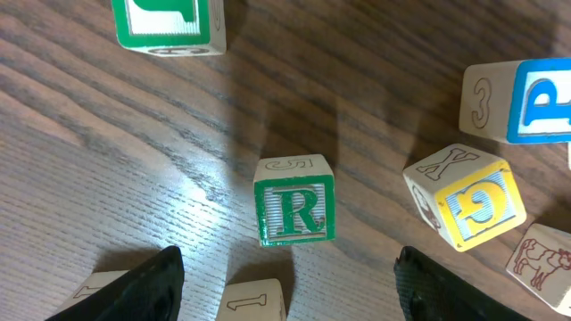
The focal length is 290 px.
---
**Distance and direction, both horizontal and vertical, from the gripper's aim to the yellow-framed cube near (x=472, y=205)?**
72 mm right, 8 mm up

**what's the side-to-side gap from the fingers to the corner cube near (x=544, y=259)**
123 mm right

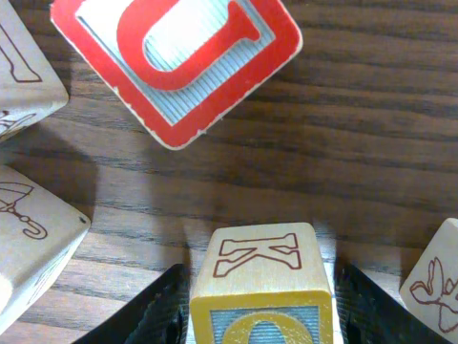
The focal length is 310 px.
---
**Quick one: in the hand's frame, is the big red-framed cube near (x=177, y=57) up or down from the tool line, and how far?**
67 mm up

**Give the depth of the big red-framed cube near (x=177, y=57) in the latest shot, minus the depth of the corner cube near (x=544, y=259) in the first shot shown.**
-88 mm

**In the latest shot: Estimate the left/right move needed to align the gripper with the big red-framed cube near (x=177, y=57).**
12 mm left

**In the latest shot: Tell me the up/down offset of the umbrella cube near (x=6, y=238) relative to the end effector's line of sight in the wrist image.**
28 mm up

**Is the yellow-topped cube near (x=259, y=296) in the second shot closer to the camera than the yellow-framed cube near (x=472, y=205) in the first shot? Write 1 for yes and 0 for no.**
1

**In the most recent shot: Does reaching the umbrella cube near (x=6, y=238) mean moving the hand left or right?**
Left

